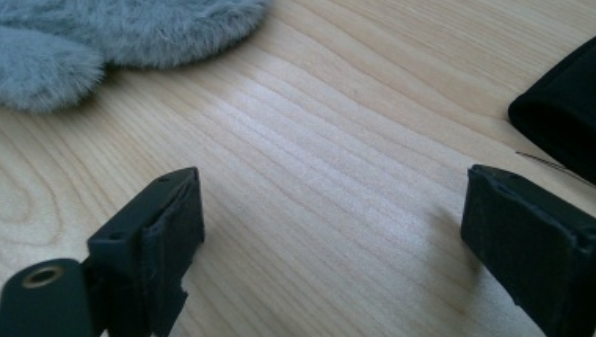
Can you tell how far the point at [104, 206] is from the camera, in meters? Looks like 0.108 meters.
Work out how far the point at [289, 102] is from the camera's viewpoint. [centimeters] 12.7 centimeters, roughly.
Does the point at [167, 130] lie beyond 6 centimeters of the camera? yes
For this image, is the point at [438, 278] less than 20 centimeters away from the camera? yes
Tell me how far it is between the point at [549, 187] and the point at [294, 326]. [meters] Approximately 0.093 meters.
